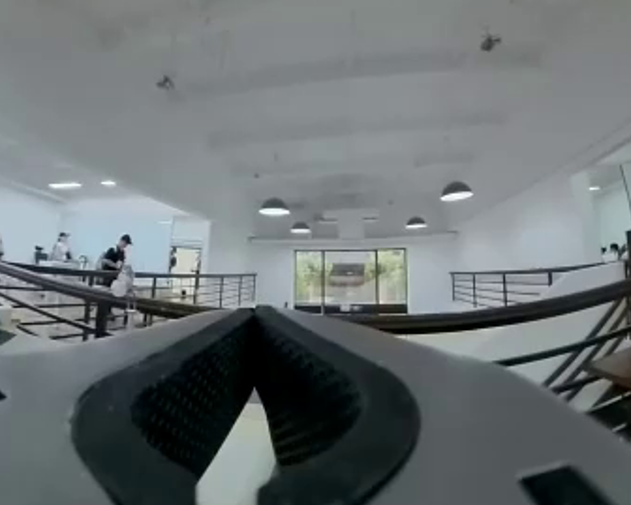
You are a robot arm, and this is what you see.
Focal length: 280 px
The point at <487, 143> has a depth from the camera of 5152 mm.
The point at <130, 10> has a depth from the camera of 1782 mm.
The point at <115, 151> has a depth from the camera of 3132 mm.
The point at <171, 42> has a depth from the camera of 2384 mm.
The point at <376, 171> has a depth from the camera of 6031 mm.
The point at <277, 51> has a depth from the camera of 2832 mm.
